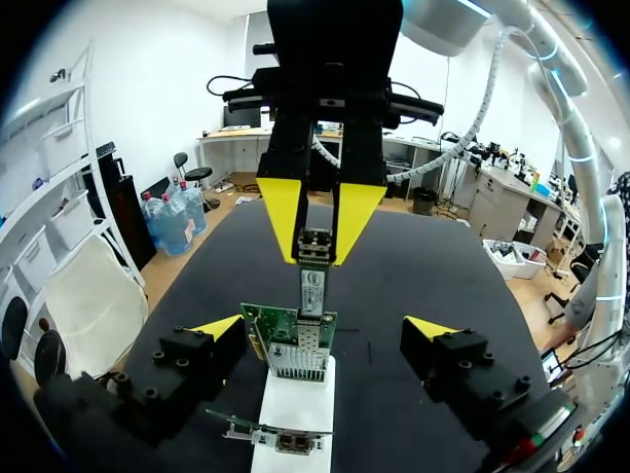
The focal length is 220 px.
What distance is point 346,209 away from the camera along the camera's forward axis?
0.380 feet

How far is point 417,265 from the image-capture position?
1.286 ft

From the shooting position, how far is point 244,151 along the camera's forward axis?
2.970 meters

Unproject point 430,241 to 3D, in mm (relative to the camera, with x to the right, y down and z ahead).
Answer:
(272, 10, 462)

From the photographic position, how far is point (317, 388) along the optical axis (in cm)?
20.2

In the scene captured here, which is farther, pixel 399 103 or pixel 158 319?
pixel 158 319

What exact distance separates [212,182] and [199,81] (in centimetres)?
143.6

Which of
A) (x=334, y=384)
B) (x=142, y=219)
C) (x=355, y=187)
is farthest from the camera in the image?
(x=142, y=219)

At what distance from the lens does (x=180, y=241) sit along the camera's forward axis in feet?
5.039

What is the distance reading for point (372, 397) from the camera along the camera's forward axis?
19.6 cm

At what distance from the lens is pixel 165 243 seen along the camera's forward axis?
1.505m

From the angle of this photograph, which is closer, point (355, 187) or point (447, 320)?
point (355, 187)

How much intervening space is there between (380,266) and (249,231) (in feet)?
0.958

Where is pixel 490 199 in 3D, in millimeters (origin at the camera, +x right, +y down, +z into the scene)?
(1484, -320, 1370)

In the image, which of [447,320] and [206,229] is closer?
[447,320]

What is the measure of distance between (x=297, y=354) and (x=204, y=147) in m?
2.920

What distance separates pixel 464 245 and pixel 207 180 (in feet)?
9.619

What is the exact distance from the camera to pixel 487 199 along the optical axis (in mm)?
1411

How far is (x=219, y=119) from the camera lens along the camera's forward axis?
257.4 cm

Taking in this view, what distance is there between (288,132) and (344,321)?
25.9cm

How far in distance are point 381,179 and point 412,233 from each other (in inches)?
16.61

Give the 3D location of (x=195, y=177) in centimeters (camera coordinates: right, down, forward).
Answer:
(-121.3, -60.2, 190.4)

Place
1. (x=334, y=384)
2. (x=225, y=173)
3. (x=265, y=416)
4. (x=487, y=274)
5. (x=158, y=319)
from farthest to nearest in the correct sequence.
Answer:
(x=225, y=173)
(x=487, y=274)
(x=158, y=319)
(x=334, y=384)
(x=265, y=416)
